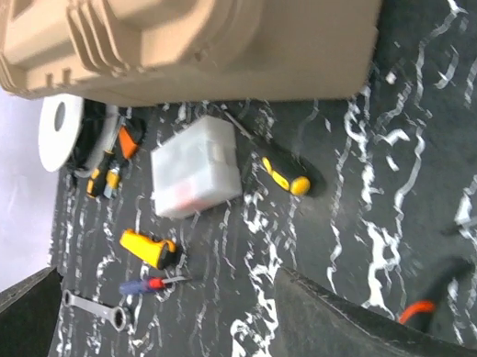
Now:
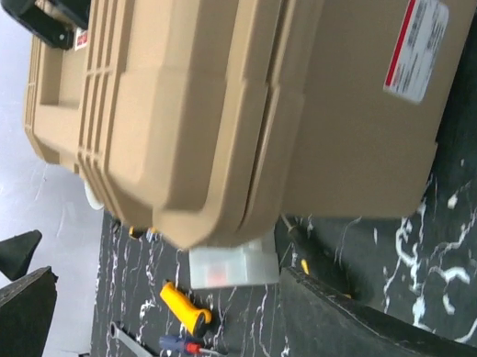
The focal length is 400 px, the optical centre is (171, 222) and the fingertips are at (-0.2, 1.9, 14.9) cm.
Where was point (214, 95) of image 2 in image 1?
out of view
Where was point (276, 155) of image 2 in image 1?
out of view
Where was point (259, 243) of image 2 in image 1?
[222, 154]
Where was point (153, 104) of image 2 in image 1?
out of view
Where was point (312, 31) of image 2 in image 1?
out of view
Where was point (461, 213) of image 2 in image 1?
[398, 85]
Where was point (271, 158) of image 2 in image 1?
out of view
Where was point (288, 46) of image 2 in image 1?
out of view
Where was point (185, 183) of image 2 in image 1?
out of view
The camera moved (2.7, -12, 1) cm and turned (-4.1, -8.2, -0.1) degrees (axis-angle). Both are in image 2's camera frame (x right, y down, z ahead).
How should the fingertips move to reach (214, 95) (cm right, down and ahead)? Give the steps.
Match in image 1: out of view, so can't triangulate
Depth by eye ≈ 16.5 cm
Right of the camera = (x − centre x) × depth ÷ focal length = (214 − 171) × 16.5 ÷ 400 = 1.8 cm
Down from the camera = (y − centre y) × depth ÷ focal length = (95 − 222) × 16.5 ÷ 400 = -5.2 cm
From the fingertips = (right, down, depth) − fingertips = (1.8, -5.2, 16.5) − (-0.2, 1.9, 14.9) = (2.0, -7.1, 1.6) cm
Is that point where the fingertips would close? no
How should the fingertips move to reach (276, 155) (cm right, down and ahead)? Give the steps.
Match in image 1: out of view, so can't triangulate
Depth by eye ≈ 17.3 cm
Right of the camera = (x − centre x) × depth ÷ focal length = (276 − 171) × 17.3 ÷ 400 = 4.5 cm
Down from the camera = (y − centre y) × depth ÷ focal length = (155 − 222) × 17.3 ÷ 400 = -2.9 cm
From the fingertips = (right, down, depth) − fingertips = (4.5, -2.9, 17.3) − (-0.2, 1.9, 14.9) = (4.7, -4.8, 2.4) cm
Is that point where the fingertips would close? no
